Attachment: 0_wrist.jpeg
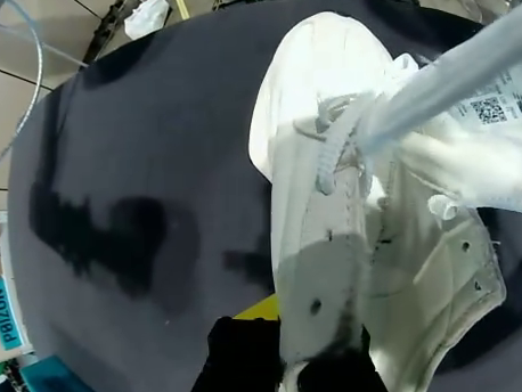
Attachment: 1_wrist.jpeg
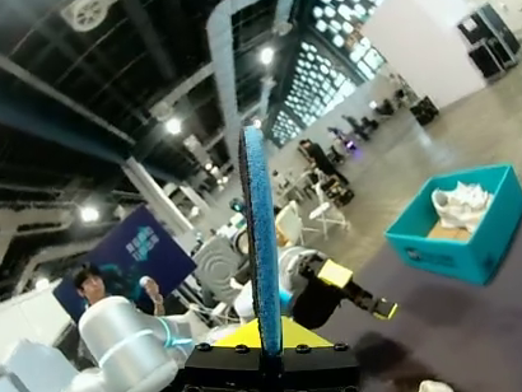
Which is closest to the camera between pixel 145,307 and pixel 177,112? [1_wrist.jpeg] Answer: pixel 145,307
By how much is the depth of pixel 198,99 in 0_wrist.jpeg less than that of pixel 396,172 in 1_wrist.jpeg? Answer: 379.5 centimeters
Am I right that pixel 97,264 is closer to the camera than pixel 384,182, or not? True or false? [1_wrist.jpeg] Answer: true
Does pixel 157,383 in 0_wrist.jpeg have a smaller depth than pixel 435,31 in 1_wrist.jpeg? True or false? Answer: true
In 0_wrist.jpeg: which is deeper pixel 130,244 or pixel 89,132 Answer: pixel 89,132
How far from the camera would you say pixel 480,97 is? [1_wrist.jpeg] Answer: 339.5 centimeters
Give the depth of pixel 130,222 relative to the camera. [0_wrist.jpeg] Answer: 23.9 centimeters
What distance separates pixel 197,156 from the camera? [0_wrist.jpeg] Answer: 21.7 centimeters
